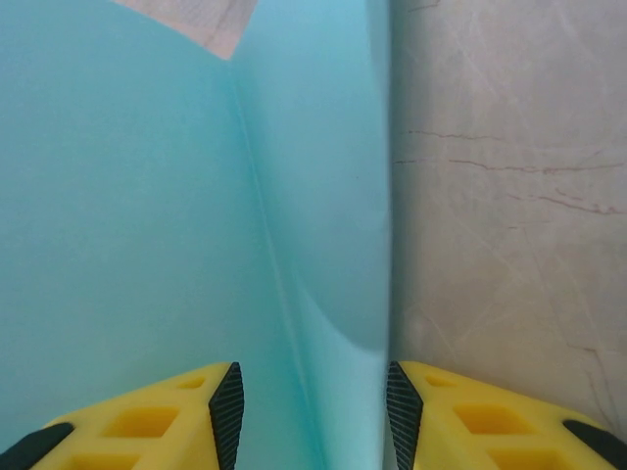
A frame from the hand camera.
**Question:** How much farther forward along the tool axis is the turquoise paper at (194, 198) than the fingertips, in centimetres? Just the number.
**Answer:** 6.2

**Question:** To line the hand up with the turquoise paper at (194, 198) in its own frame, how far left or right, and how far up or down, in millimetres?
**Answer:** left: 43, up: 24

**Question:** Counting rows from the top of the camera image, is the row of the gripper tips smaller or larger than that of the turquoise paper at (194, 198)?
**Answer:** larger

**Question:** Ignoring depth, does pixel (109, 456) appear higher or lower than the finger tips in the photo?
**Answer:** lower

